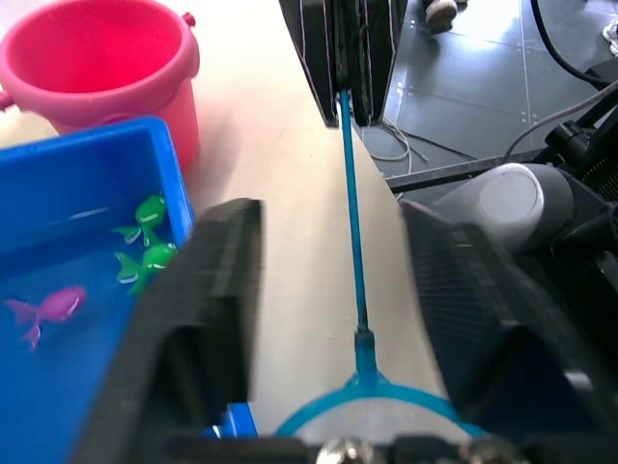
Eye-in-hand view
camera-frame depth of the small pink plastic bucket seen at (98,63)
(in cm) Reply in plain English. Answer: Looking through the camera, the small pink plastic bucket seen at (98,63) is about 27.5 cm away.
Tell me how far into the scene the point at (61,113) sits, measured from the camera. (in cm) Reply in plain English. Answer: In this image, the depth of the point at (61,113) is roughly 21.5 cm.
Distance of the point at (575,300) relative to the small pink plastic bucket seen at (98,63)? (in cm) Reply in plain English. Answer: Straight-line distance, the small pink plastic bucket seen at (98,63) to the point at (575,300): 44.2 cm.
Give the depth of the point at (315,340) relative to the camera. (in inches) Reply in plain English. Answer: The distance from the camera to the point at (315,340) is 9.3 in.
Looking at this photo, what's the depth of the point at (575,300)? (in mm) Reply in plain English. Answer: From the viewpoint of this photo, the point at (575,300) is 344 mm away.
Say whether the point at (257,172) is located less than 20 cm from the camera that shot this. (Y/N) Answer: N
